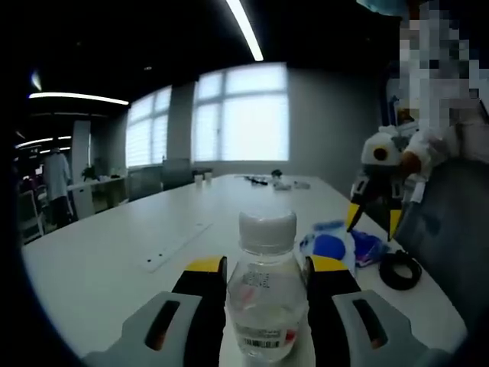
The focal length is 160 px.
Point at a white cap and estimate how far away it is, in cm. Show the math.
Position in the image: (267, 233)
Endpoints: (240, 232), (296, 232)
Size in pixels = 296 - 240 = 56 px
Actual size: about 3.1 cm
Distance from the camera = focal length * actual size / size in pixels = 160 * 3.1 / 56 = 8.9 cm
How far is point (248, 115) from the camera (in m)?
2.477
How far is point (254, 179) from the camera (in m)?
1.461
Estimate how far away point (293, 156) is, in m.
2.426
